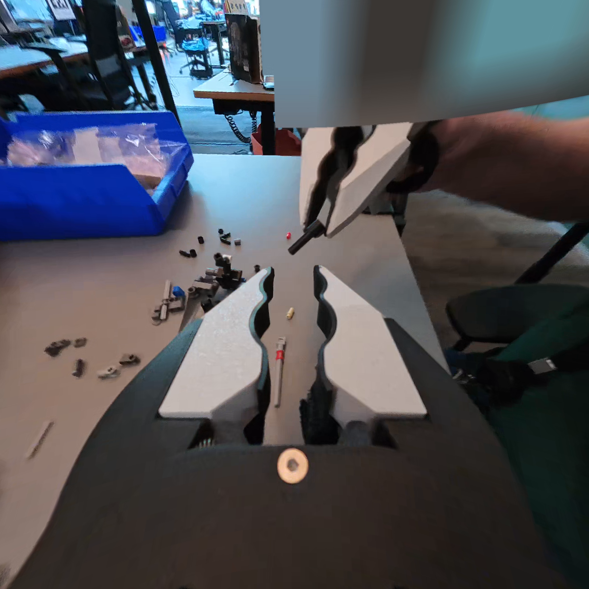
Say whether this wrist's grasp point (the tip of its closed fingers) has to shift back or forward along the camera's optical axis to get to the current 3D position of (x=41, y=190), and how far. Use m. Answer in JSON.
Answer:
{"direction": "forward", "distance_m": 0.137}

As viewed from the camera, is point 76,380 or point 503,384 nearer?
point 503,384

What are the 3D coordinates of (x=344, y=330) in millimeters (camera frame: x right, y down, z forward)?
(18, 13, 88)

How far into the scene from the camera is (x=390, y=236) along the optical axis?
0.357m

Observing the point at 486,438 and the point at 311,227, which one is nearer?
the point at 486,438

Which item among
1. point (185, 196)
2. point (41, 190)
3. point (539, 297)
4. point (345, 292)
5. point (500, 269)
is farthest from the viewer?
point (500, 269)

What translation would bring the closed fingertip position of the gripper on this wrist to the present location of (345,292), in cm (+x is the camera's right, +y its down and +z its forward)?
(2.2, 1.5, -4.3)

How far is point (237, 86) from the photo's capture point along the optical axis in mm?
1366

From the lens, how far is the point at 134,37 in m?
2.401

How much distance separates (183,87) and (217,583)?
5539 mm

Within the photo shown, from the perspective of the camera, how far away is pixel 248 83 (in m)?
1.429

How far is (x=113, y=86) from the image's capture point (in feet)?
5.765

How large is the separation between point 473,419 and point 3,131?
683 mm

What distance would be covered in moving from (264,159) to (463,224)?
165.8 centimetres

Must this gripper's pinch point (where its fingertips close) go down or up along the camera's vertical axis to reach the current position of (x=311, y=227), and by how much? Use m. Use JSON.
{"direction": "up", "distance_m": 0.021}

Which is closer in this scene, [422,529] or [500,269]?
[422,529]

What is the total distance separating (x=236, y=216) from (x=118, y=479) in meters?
0.380

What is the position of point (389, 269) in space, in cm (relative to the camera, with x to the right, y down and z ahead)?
(12.0, -3.1, 31.1)

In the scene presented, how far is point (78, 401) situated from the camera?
207mm

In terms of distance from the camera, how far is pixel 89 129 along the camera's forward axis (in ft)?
1.317

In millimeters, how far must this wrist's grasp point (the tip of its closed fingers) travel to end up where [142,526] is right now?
125

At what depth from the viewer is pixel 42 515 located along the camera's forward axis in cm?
16.1

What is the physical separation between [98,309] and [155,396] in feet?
0.885

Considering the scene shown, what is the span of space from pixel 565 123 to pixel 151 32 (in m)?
1.502

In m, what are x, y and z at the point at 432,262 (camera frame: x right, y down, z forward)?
(0.791, -0.182, 1.418)

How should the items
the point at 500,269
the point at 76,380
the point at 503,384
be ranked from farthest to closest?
1. the point at 500,269
2. the point at 76,380
3. the point at 503,384

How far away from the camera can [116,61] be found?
180.3 centimetres
